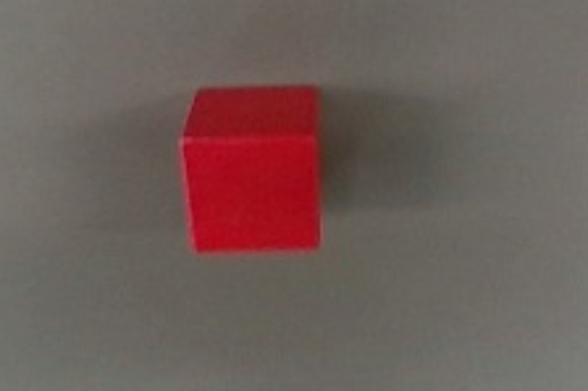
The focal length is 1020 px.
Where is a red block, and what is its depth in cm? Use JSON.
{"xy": [250, 137], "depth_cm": 37.4}
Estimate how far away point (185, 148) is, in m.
0.37
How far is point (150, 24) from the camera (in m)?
0.40
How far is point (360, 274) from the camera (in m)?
0.46
